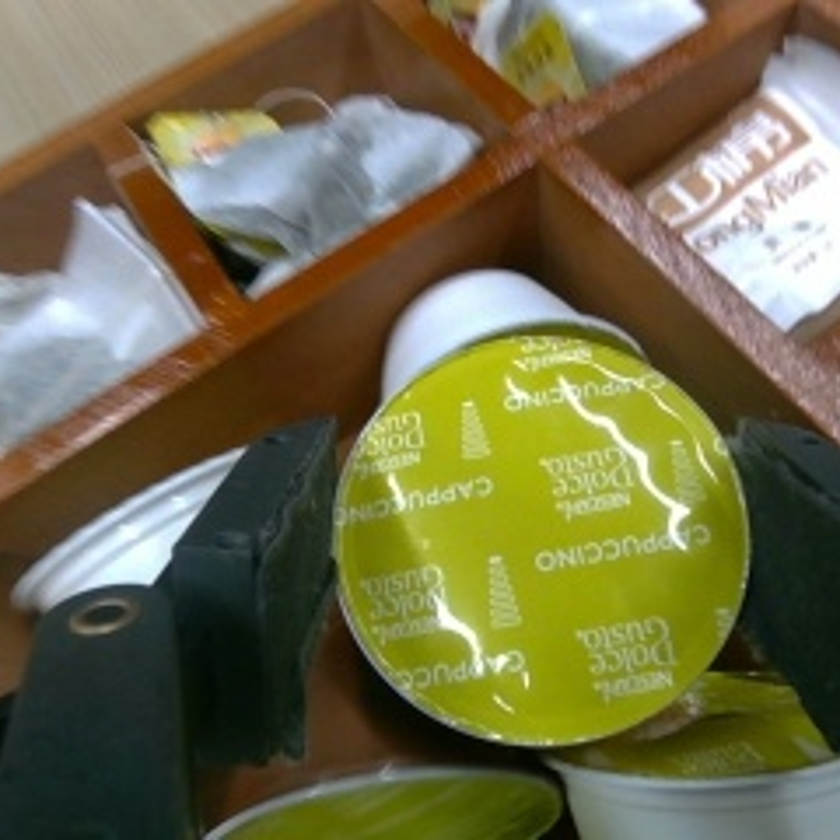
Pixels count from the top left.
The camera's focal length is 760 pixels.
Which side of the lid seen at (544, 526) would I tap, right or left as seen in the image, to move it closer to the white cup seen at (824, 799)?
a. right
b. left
b. left
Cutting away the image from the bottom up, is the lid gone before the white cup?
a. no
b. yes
a. no
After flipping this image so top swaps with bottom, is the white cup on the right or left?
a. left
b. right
b. right
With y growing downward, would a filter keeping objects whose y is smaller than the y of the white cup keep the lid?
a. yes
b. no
a. yes
